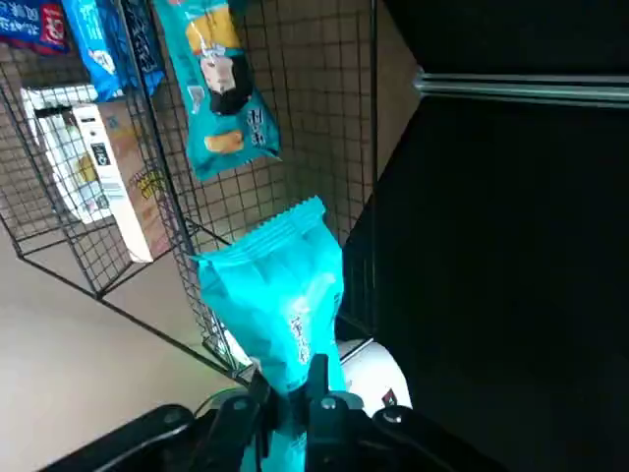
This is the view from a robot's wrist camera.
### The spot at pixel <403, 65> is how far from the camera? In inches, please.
33.6 inches

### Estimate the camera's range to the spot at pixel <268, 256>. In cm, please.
12.2 centimeters

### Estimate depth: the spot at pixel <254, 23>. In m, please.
0.593 meters

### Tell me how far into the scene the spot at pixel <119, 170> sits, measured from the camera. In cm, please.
34.3 centimeters

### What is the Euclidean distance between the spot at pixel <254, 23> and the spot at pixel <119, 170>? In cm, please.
38.1 centimeters

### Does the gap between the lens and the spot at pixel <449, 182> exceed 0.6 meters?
yes

